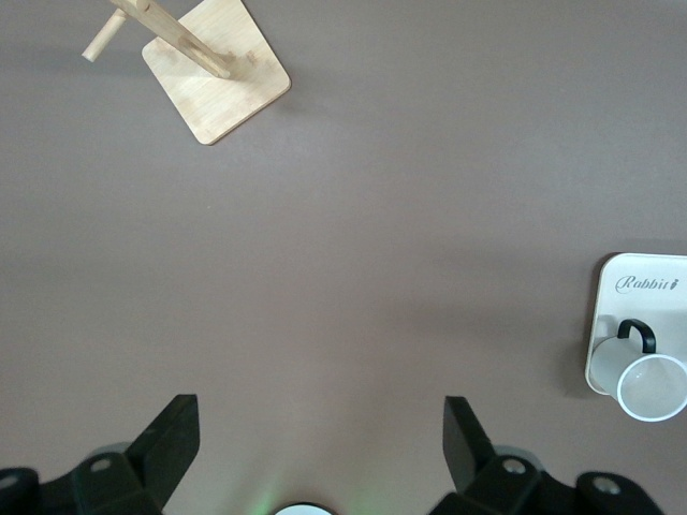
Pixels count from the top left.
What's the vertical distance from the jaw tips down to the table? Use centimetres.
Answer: 46.9 cm
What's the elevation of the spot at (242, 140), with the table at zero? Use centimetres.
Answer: 0.0 cm
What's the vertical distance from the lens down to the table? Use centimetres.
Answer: 62.0 cm
